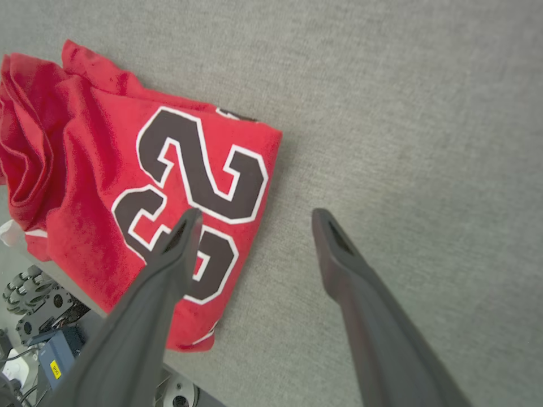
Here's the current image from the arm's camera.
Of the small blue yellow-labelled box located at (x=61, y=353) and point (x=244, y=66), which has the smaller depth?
Point (x=244, y=66)
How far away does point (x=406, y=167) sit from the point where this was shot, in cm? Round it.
15 cm
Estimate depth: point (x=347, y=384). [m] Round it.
0.16 m
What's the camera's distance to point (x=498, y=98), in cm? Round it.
15 cm
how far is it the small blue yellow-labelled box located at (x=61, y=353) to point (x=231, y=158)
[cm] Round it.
58 cm
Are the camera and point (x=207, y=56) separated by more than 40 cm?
Nope
